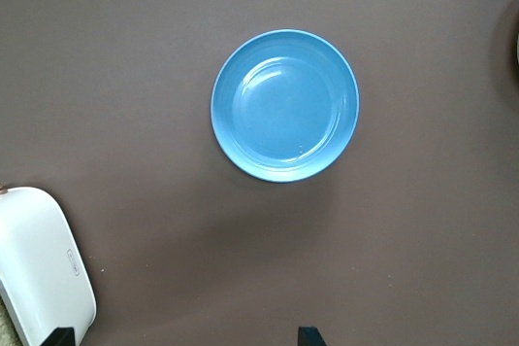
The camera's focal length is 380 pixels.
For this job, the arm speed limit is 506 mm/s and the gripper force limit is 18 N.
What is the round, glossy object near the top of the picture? A blue plate
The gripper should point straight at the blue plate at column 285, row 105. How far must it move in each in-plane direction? 111mm to the right and 148mm up should do it.
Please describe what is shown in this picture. A round blue plate rests on a plain brown surface, with a rounded white object partly visible at the left edge and the dark tips of a gripper at the bottom.
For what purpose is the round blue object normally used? Serving or holding food
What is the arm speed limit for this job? The arm speed limit is 506 mm/s.
